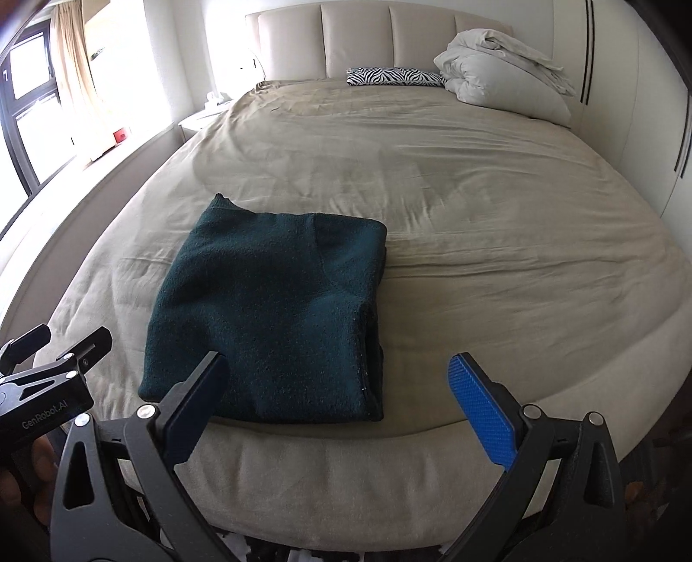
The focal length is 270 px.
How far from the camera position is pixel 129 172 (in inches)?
47.06

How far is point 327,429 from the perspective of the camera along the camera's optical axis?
0.749 ft

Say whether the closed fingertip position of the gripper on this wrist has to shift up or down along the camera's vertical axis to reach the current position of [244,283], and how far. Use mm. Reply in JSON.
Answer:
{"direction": "up", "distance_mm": 31}

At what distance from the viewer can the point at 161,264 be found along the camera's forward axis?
387 millimetres

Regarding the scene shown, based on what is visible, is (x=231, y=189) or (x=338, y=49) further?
(x=338, y=49)

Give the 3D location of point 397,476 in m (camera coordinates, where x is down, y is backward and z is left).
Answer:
(0.181, -0.191, -0.052)

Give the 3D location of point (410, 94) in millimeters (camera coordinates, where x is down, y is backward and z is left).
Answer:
(-992, -1153, -376)

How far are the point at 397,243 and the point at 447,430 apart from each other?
27.1 cm

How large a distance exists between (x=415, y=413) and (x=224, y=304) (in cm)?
22.8

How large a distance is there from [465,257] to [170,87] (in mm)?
2163

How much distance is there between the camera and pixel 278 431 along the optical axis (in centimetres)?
22.6

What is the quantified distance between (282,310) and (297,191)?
0.319 meters

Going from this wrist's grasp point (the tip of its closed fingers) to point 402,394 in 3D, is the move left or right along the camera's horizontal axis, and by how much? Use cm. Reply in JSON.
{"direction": "right", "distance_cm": 6.1}

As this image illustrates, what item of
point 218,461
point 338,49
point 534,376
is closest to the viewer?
point 218,461

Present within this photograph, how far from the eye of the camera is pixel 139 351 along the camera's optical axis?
0.280 m

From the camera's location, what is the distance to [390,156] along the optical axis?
59.9 centimetres

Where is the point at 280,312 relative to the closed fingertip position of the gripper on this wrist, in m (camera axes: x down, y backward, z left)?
(-0.003, -0.133, 0.062)

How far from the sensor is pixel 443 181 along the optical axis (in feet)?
1.704

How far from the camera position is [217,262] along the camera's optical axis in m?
0.301

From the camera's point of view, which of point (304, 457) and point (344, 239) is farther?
point (344, 239)

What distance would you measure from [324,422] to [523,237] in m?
0.435

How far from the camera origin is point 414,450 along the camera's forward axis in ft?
0.679

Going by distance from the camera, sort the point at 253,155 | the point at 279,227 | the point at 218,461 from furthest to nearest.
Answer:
the point at 253,155 → the point at 279,227 → the point at 218,461

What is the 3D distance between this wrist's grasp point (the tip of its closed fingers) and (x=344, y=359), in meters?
0.096

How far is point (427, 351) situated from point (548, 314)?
19.8 cm

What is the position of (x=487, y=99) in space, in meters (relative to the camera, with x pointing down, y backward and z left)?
(-0.914, -0.980, -0.749)

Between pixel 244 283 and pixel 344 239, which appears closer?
pixel 244 283
